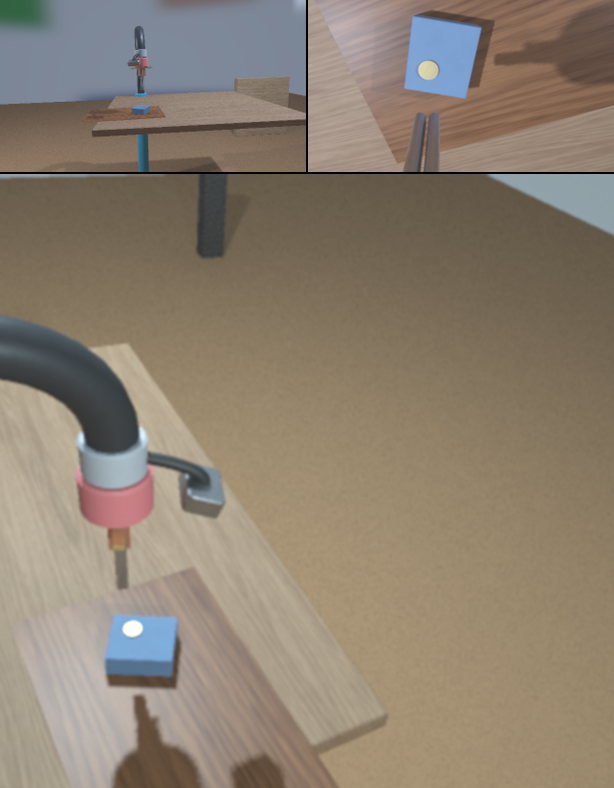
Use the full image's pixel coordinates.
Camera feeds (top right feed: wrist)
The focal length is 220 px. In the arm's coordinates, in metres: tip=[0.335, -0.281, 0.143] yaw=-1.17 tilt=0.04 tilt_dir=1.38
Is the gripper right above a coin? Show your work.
Coin: pixel (428, 70)
Where the gripper would land: (434, 78)
Error right in the picture ≈ -0.006 m
Error up in the picture ≈ 0.010 m
Picture right, in the arm's axes = (cos(yaw), sin(yaw)) = (cos(-1.17), sin(-1.17)) = (0.390, -0.921)
Picture up, in the arm's axes = (-sin(yaw), cos(yaw)) = (0.921, 0.390)
Move = error right · picture right + error up · picture up = -0.006 · (0.390, -0.921) + 0.010 · (0.921, 0.390) = (0.007, 0.009) m
Goal = tip + move = (0.335, -0.281) + (0.007, 0.009) = (0.342, -0.272) m
Length of the move = √(0.007² + 0.009²) = 0.011 m
Lined up (within 0.02 m)? 0.011 < 0.02, so yes
